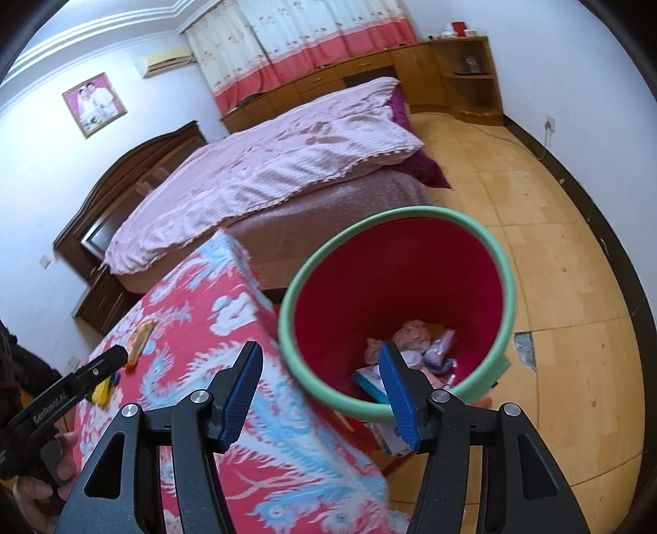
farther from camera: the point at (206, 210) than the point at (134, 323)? yes
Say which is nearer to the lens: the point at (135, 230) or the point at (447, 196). the point at (447, 196)
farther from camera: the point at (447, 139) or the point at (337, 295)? the point at (447, 139)
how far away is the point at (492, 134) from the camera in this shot 1369 mm
